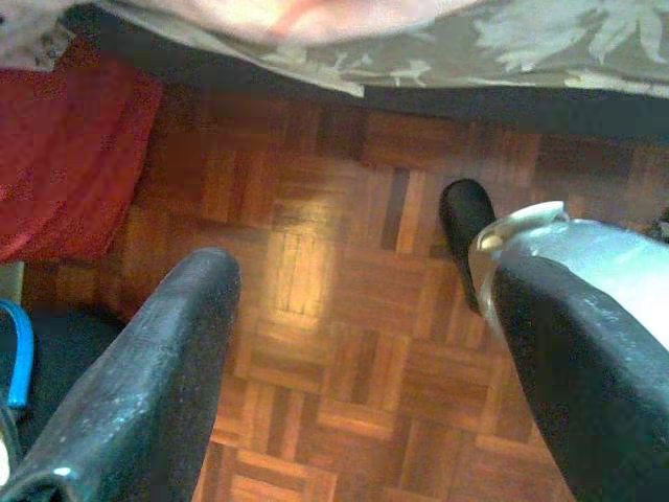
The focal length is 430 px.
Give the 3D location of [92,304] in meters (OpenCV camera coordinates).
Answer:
(-0.436, 0.097, 0.763)

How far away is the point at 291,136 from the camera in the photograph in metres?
0.673

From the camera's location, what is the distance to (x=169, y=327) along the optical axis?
6.6 cm

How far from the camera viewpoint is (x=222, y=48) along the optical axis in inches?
15.02

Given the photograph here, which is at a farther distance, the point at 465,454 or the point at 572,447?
the point at 465,454

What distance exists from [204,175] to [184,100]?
12.6 centimetres

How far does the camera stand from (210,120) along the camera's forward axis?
69.3 centimetres

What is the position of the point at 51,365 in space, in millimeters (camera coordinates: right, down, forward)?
(-346, 140, 518)

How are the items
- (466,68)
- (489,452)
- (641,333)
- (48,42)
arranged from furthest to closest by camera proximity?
(489,452) > (48,42) > (466,68) > (641,333)

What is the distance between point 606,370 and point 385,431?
2.250 ft

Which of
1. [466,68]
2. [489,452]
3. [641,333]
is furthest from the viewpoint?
[489,452]

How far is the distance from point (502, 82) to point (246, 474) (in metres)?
0.717

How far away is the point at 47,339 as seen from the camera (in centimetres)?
53.3

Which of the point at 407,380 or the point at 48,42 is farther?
the point at 407,380

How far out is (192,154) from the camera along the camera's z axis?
70.3 centimetres

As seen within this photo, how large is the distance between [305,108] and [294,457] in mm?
576

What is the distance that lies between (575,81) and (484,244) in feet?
0.573

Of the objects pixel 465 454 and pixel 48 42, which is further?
pixel 465 454

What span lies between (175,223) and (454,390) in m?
0.531

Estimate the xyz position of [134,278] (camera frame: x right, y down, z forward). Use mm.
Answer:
(-350, 49, 742)

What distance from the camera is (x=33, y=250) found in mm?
581

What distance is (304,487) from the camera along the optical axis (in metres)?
0.721

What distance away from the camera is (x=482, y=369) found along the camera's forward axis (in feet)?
2.153
